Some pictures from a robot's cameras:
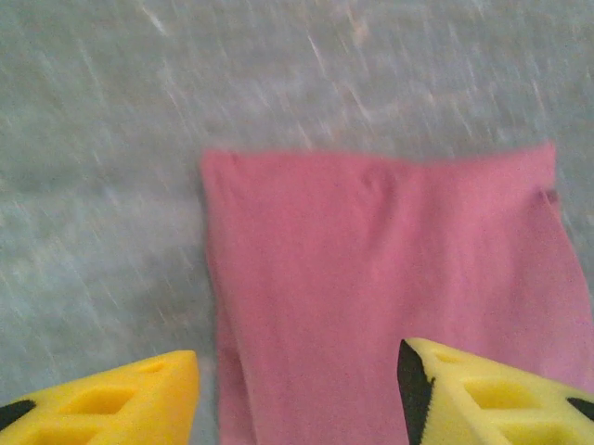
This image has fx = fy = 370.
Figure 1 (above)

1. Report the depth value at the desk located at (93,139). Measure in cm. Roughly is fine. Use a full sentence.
Relative to the camera, the desk located at (93,139) sits at a depth of 20 centimeters.
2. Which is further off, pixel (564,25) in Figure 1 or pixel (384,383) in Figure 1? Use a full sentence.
Between pixel (564,25) in Figure 1 and pixel (384,383) in Figure 1, the one lying at greater depth is pixel (564,25) in Figure 1.
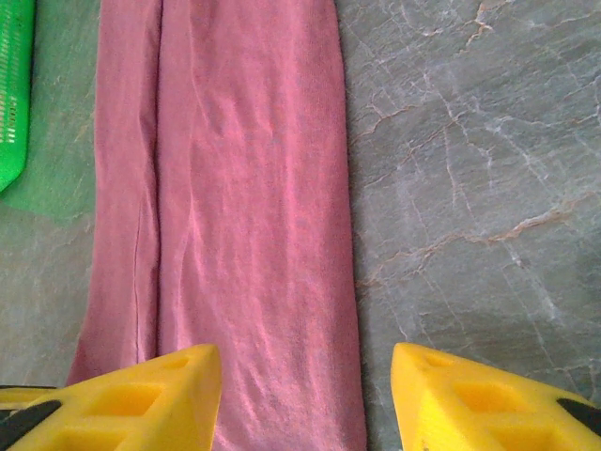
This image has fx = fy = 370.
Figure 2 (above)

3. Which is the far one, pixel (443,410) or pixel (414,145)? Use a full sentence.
Between pixel (414,145) and pixel (443,410), the one that lies farther from the camera is pixel (414,145).
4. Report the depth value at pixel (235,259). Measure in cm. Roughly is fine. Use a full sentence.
The estimated depth of pixel (235,259) from the camera is 18 centimeters.
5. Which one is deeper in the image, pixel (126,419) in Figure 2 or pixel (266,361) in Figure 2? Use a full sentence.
In terms of distance to the camera, between pixel (266,361) in Figure 2 and pixel (126,419) in Figure 2 the larger belongs to pixel (266,361) in Figure 2.
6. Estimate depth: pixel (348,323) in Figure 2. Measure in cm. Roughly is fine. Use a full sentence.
From the look of it, pixel (348,323) in Figure 2 is 14 centimeters from the camera.
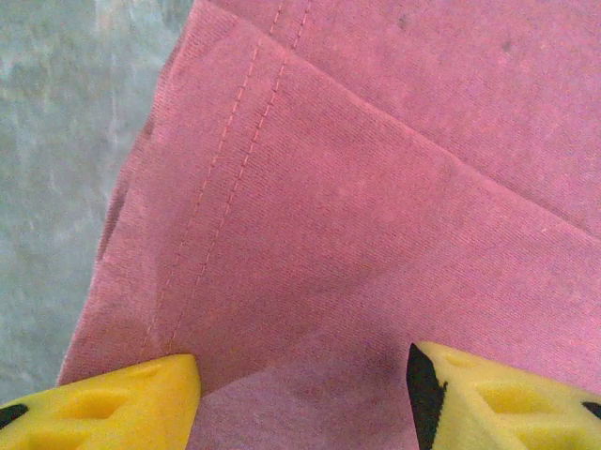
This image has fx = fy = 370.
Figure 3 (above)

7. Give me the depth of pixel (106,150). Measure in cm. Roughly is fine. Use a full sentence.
Measured from the camera, pixel (106,150) is 9 centimeters away.
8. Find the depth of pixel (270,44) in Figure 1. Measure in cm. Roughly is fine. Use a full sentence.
The estimated depth of pixel (270,44) in Figure 1 from the camera is 24 centimeters.
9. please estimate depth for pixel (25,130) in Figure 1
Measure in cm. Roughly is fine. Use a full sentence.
Measured from the camera, pixel (25,130) in Figure 1 is 19 centimeters away.
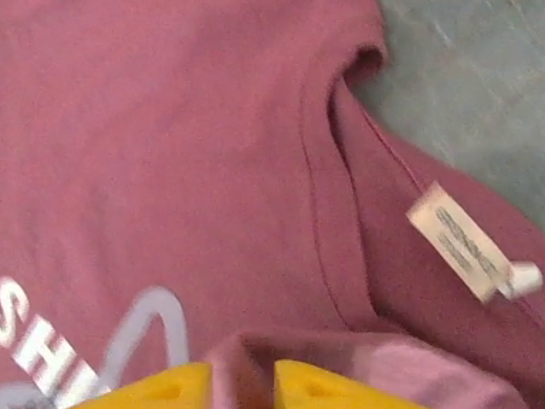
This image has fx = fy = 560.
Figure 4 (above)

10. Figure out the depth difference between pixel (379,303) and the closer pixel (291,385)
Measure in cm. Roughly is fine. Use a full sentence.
How much farther pixel (379,303) is than pixel (291,385) from the camera: 14 centimeters.
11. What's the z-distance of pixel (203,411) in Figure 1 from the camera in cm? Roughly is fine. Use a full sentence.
Pixel (203,411) in Figure 1 has a depth from the camera of 20 centimeters.
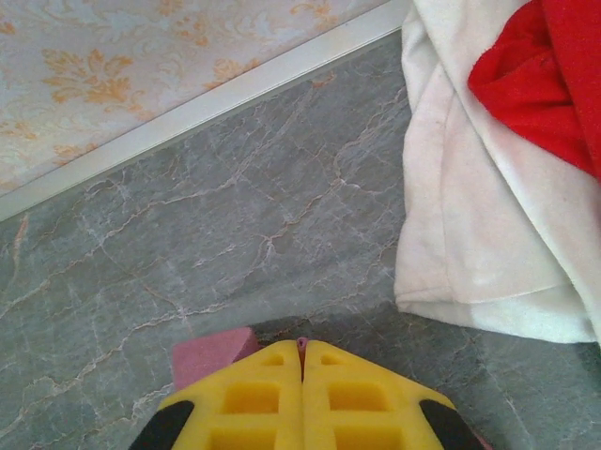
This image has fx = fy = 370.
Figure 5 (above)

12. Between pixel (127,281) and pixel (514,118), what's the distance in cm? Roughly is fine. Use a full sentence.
Pixel (514,118) lies at a distance from pixel (127,281) of about 23 centimeters.
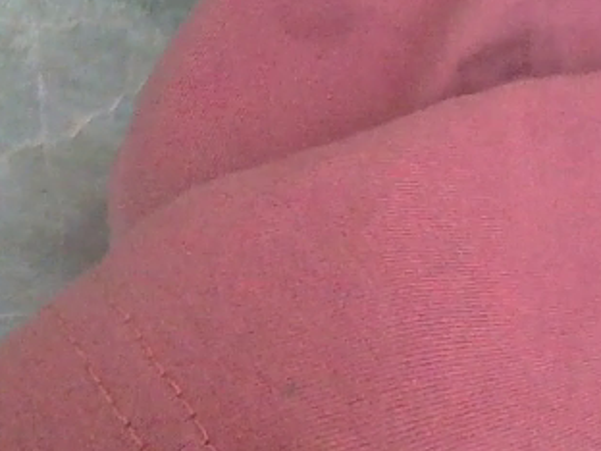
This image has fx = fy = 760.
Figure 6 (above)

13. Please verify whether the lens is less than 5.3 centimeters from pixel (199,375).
no
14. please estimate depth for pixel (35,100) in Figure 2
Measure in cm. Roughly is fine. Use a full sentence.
The z-distance from the camera to pixel (35,100) in Figure 2 is 48 centimeters.
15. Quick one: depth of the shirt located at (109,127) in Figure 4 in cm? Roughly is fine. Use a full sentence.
The shirt located at (109,127) in Figure 4 lies at roughly 27 centimeters from the camera.
